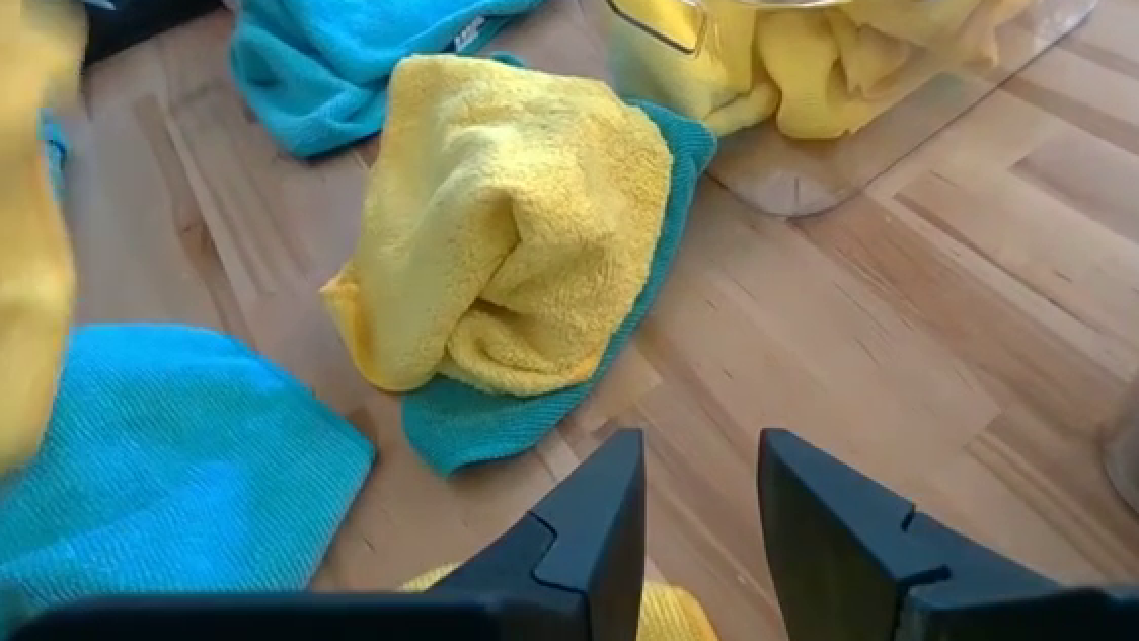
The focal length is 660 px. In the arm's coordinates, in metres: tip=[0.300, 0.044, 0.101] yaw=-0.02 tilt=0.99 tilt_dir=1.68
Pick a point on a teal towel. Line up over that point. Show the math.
Teal towel: pixel (187, 485)
Where the gripper would land: (754, 619)
Offset right in the image ≈ -0.194 m
Offset up in the image ≈ 0.045 m
Image right, in the arm's axes = (cos(yaw), sin(yaw)) = (cos(-0.02), sin(-0.02)) = (1.000, -0.020)
Image up, in the arm's axes = (-sin(yaw), cos(yaw)) = (0.020, 1.000)
Move = offset right × image right + offset up × image up = -0.194 × (1.000, -0.020) + 0.045 × (0.020, 1.000) = (-0.193, 0.049) m
Target = tip + move = (0.300, 0.044) + (-0.193, 0.049) = (0.107, 0.093) m
Length of the move = √((-0.193)² + 0.049²) = 0.199 m
Lined up to begin with (within 0.02 m)? 0.199 ≥ 0.02, so no
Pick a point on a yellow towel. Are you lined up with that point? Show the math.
Yellow towel: pixel (485, 289)
Where the gripper would land: (754, 619)
Offset right in the image ≈ -0.085 m
Offset up in the image ≈ 0.107 m
Image right, in the arm's axes = (cos(yaw), sin(yaw)) = (cos(-0.02), sin(-0.02)) = (1.000, -0.020)
Image up, in the arm's axes = (-sin(yaw), cos(yaw)) = (0.020, 1.000)
Move = offset right × image right + offset up × image up = -0.085 × (1.000, -0.020) + 0.107 × (0.020, 1.000) = (-0.083, 0.109) m
Target = tip + move = (0.300, 0.044) + (-0.083, 0.109) = (0.217, 0.153) m
Length of the move = √((-0.083)² + 0.109²) = 0.137 m
Lined up (within 0.02 m)? 0.137 ≥ 0.02, so no
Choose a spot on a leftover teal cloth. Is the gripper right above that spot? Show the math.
Leftover teal cloth: pixel (467, 424)
Where the gripper would land: (754, 619)
Offset right in the image ≈ -0.099 m
Offset up in the image ≈ 0.070 m
Image right, in the arm's axes = (cos(yaw), sin(yaw)) = (cos(-0.02), sin(-0.02)) = (1.000, -0.020)
Image up, in the arm's axes = (-sin(yaw), cos(yaw)) = (0.020, 1.000)
Move = offset right × image right + offset up × image up = -0.099 × (1.000, -0.020) + 0.070 × (0.020, 1.000) = (-0.098, 0.072) m
Target = tip + move = (0.300, 0.044) + (-0.098, 0.072) = (0.202, 0.116) m
Length of the move = √((-0.098)² + 0.072²) = 0.122 m
Lined up (within 0.02 m)? 0.122 ≥ 0.02, so no
